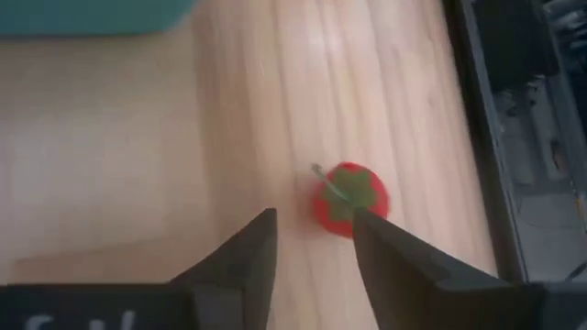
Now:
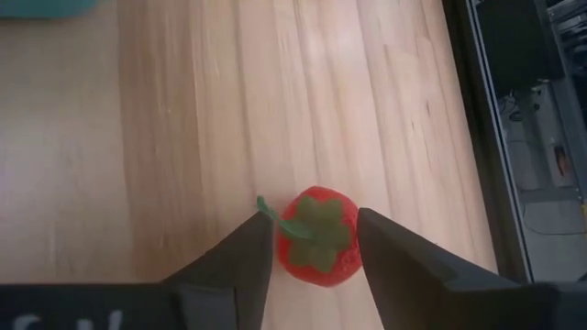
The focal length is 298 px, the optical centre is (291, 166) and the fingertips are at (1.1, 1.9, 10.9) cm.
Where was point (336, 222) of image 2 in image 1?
[366, 188]
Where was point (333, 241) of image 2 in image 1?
[363, 204]
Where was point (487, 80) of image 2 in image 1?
[483, 78]
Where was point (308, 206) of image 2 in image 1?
[343, 176]
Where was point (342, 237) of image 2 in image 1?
[371, 201]
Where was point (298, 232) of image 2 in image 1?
[338, 193]
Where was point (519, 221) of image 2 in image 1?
[513, 217]
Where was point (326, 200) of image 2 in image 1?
[358, 172]
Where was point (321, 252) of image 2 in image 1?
[353, 212]
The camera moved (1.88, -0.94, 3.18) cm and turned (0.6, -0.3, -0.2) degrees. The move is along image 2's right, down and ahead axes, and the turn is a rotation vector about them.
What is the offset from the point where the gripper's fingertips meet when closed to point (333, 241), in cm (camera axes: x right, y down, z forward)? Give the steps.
Match in image 1: (363, 204)
Lens distortion: small
Without the rotation = (363, 204) rotated by (-0.6, 0.3, 0.2) degrees = (365, 207)
Parallax in y = 207 - 241 = -34 px
Pixels from centre = 207 - 166 = 41 px
Depth = (focal length * move down - pixels from centre * move ahead) / parallax = (298 * (-0.94) - 41 * 3.18) / (-34) = (-280.12 - 130.38) / (-34) = -410.5 / (-34) = 12.1 cm
Right of the camera = (x - centre x) * depth / focal length = (333 - 291) * 12.1 / 298 = 1.7 cm
Down from the camera = (y - centre y) * depth / focal length = (241 - 166) * 12.1 / 298 = 3.0 cm
Offset = (right, down, depth) - fingertips = (1.7, 3.0, 12.1) - (1.1, 1.9, 10.9) = (0.6, 1.1, 1.2) cm
Is that point where the fingertips would close? maybe
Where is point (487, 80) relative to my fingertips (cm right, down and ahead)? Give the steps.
Match in image 1: (483, 78)
Lens distortion: small
Without the rotation = (483, 78) rotated by (-0.6, 0.3, 0.2) degrees = (485, 82)
Parallax in x = 485 - 487 = -2 px, too small to triangulate
Depth ≈ 26.6 cm
Right of the camera ≈ 17.8 cm
Down from the camera ≈ -7.8 cm
Offset = (right, down, depth) - fingertips = (17.8, -7.8, 26.6) - (1.1, 1.9, 10.9) = (16.7, -9.7, 15.7) cm
Is that point where the fingertips would close? no
